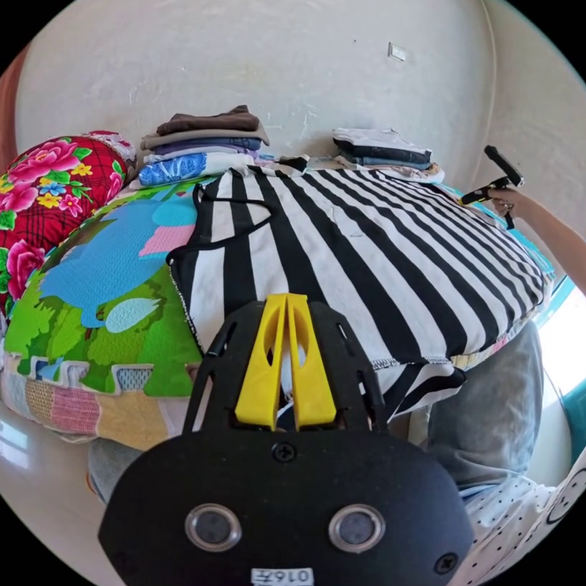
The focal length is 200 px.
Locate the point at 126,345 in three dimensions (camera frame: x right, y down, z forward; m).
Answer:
(-0.171, 0.054, 0.160)

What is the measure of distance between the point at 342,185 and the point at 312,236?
0.318 m

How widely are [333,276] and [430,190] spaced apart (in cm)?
71.3

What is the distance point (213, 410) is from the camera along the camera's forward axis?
2.34 inches

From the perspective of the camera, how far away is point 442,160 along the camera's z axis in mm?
1074

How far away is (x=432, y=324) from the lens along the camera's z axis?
0.185 m

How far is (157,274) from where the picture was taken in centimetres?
22.9

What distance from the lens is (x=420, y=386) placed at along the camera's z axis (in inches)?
7.85

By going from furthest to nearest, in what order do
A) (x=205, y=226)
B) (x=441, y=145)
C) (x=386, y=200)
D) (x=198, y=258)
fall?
(x=441, y=145) > (x=386, y=200) > (x=205, y=226) > (x=198, y=258)

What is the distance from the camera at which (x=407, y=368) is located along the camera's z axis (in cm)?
16.6

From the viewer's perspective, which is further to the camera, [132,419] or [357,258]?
[357,258]

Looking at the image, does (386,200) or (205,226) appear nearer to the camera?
(205,226)

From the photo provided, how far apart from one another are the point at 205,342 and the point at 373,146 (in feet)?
2.837

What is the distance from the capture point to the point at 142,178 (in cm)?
49.3

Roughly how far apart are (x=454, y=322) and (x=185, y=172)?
0.778 meters

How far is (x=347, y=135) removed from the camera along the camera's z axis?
75.0 centimetres

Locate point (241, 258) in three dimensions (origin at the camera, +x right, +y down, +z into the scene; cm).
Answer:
(-6.5, -4.5, 25.0)

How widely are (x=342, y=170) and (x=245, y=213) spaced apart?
49.6 centimetres

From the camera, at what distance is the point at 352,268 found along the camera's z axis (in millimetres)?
241

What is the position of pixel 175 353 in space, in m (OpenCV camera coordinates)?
(-0.110, 0.056, 0.164)

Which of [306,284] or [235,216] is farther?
[235,216]

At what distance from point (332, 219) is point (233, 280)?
0.209 metres

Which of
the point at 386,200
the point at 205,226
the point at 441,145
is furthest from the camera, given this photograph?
the point at 441,145
